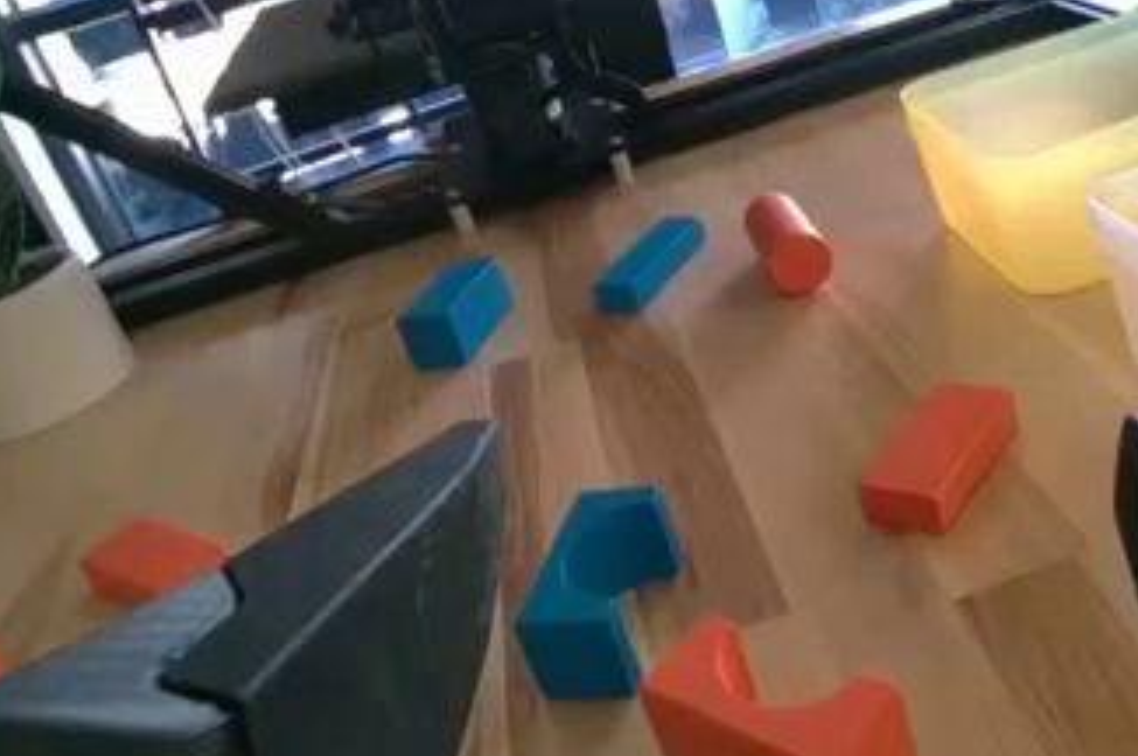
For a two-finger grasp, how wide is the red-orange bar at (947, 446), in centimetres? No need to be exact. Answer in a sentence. To fit around the red-orange bar at (947, 446), the fingers should spread 3 cm.
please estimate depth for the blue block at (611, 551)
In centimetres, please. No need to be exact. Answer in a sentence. Measured from the camera, the blue block at (611, 551) is 36 cm away.
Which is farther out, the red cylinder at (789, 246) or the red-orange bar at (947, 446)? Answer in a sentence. Comparing the red-orange bar at (947, 446) and the red cylinder at (789, 246), the more distant object is the red cylinder.
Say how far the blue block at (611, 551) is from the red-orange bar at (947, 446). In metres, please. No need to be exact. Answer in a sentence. A straight line from the blue block at (611, 551) to the red-orange bar at (947, 446) would be 0.11 m long.
